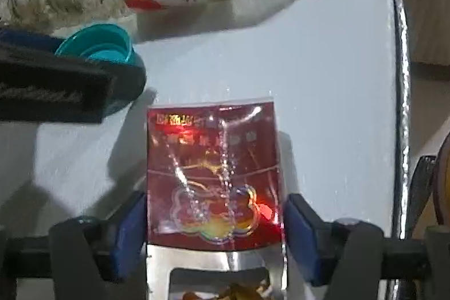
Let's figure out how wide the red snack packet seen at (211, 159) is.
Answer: 4.3 centimeters.
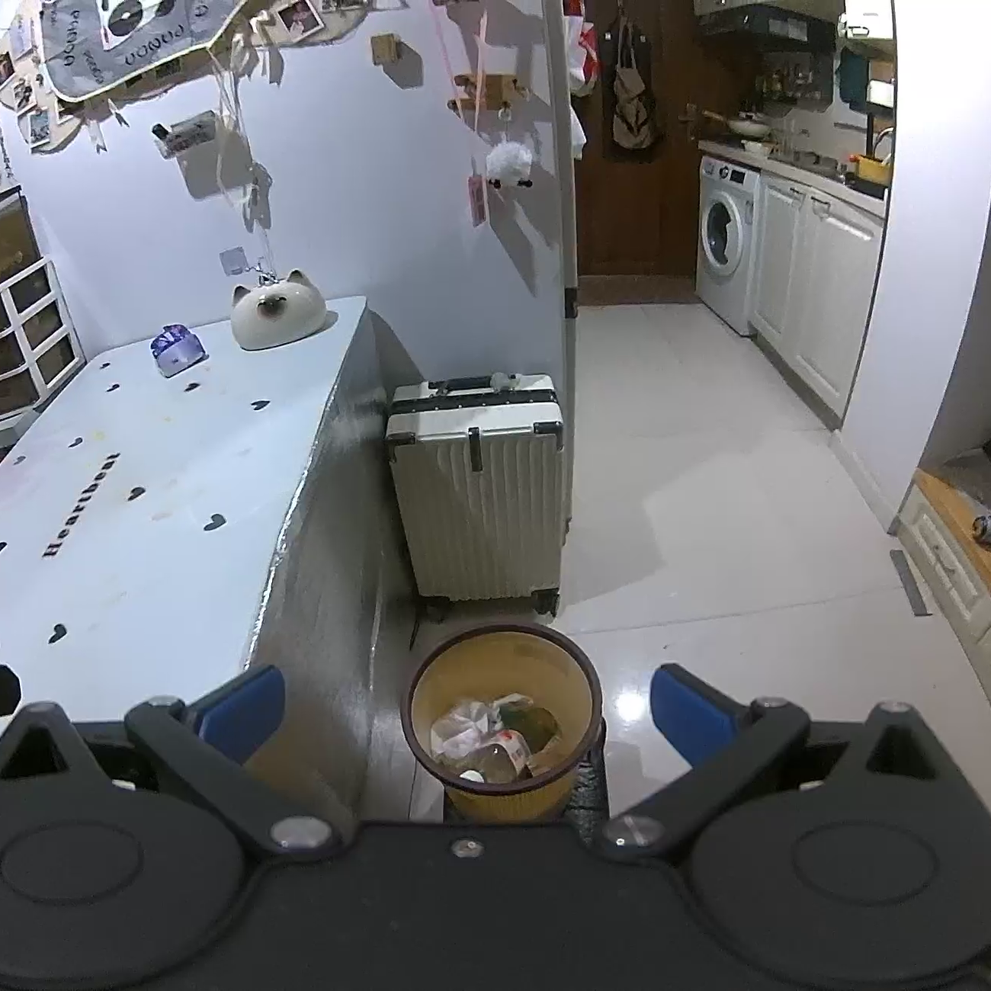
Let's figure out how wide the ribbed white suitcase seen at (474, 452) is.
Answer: 33.4 centimeters.
